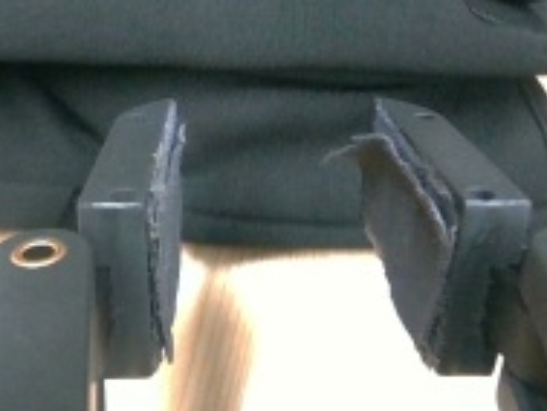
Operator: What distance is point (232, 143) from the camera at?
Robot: That's 13 centimeters.
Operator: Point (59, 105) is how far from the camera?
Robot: Roughly 13 centimeters.
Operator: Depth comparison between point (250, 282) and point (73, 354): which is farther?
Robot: point (250, 282)
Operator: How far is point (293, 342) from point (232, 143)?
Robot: roughly 4 centimeters
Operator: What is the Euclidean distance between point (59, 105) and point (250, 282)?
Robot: Estimated: 6 centimeters.
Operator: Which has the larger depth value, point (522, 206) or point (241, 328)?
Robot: That's point (241, 328).
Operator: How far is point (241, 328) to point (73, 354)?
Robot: Just about 8 centimeters.
